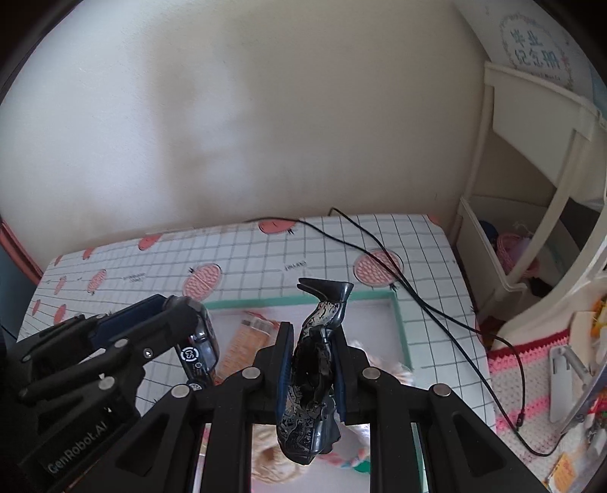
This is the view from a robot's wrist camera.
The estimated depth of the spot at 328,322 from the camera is 102 millimetres.
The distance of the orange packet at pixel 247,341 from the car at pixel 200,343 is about 117 millimetres.
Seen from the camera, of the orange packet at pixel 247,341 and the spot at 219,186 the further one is the spot at 219,186.
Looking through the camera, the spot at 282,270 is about 320 millimetres away.
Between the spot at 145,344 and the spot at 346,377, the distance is 88 millimetres.
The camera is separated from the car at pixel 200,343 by 118 millimetres.
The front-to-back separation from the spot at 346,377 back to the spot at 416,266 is 218 millimetres.
